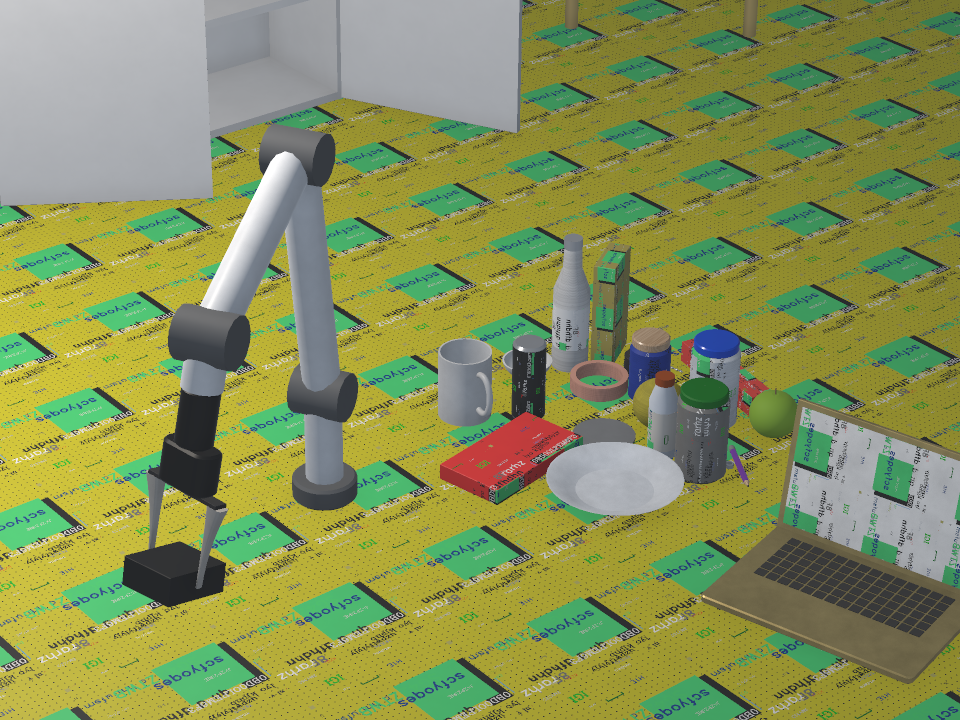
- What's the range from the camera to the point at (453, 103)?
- Approximately 4.97 m.
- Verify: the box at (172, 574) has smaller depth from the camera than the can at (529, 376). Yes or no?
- Yes.
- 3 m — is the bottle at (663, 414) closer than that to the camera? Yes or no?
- No.
